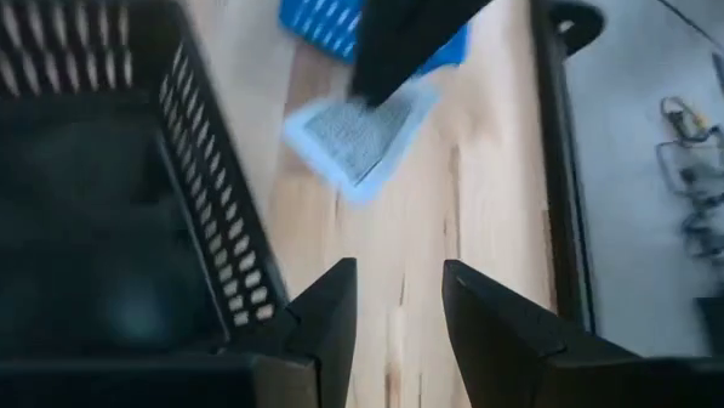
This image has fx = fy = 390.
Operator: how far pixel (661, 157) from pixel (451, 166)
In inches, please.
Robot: 105.2 inches
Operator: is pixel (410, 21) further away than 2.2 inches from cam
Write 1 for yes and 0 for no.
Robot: 1
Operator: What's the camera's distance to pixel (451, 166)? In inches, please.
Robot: 11.0 inches
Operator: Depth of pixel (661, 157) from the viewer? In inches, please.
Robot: 91.0 inches
